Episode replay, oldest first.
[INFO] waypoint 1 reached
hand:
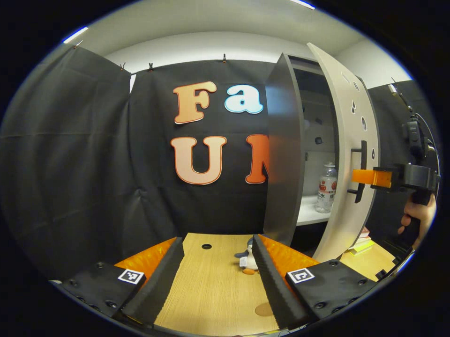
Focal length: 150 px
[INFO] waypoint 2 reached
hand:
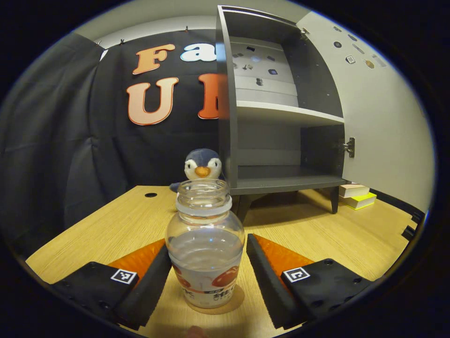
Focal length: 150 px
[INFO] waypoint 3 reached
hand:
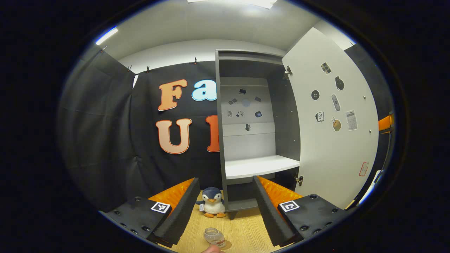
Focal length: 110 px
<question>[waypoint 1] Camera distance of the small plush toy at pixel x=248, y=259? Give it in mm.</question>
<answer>approximately 529 mm</answer>
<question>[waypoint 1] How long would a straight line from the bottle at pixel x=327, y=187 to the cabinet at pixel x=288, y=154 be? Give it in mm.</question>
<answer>approximately 204 mm</answer>
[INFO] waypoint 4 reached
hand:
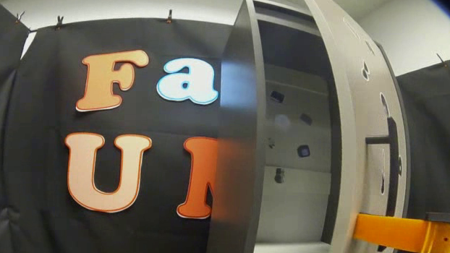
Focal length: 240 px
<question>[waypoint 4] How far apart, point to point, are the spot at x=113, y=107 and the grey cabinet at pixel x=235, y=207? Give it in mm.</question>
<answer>approximately 658 mm</answer>
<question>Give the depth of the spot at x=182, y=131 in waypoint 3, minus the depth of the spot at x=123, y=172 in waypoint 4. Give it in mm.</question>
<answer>133 mm</answer>
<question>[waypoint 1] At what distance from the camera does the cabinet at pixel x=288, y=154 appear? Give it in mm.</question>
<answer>approximately 471 mm</answer>
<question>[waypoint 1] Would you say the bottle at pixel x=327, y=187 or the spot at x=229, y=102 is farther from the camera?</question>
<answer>the spot at x=229, y=102</answer>
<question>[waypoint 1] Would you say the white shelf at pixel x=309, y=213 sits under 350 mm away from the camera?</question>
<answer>no</answer>
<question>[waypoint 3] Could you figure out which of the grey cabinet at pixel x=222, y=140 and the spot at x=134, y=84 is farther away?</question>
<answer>the spot at x=134, y=84</answer>
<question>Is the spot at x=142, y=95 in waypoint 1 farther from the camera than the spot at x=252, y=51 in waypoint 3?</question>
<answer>yes</answer>
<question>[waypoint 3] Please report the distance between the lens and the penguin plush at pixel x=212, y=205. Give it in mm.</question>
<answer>approximately 453 mm</answer>
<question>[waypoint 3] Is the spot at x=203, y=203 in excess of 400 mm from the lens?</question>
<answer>yes</answer>
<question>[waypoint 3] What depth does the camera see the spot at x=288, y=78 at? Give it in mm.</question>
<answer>approximately 482 mm</answer>
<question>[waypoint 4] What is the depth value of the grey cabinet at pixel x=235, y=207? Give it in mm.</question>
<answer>approximately 417 mm</answer>
